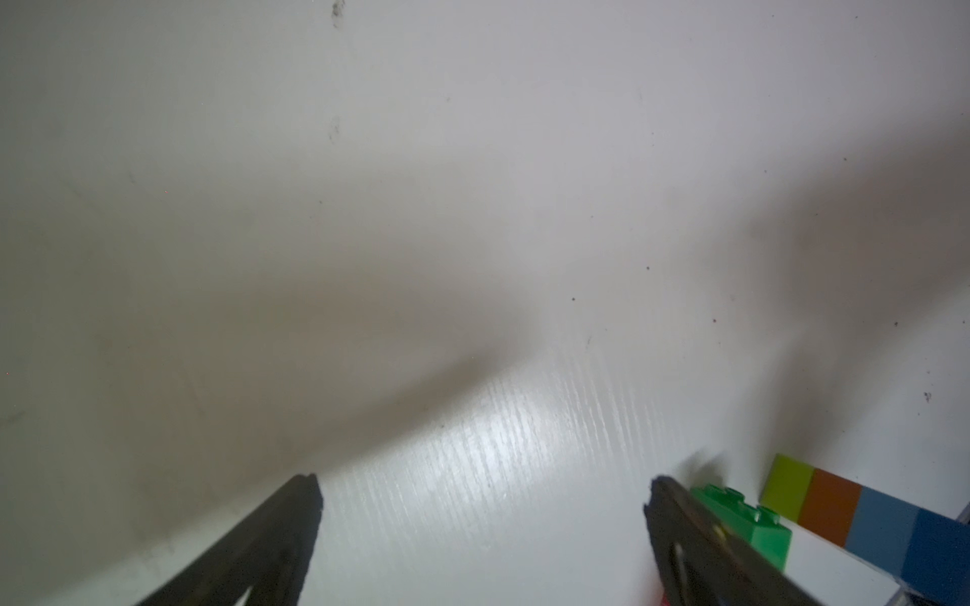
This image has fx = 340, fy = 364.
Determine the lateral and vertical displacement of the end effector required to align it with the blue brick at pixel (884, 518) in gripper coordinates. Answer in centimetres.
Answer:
20 cm to the right / 8 cm down
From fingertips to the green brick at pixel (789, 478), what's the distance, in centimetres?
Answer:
around 21 cm
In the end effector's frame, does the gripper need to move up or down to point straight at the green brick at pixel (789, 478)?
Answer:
down
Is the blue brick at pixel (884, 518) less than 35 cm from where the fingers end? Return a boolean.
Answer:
true
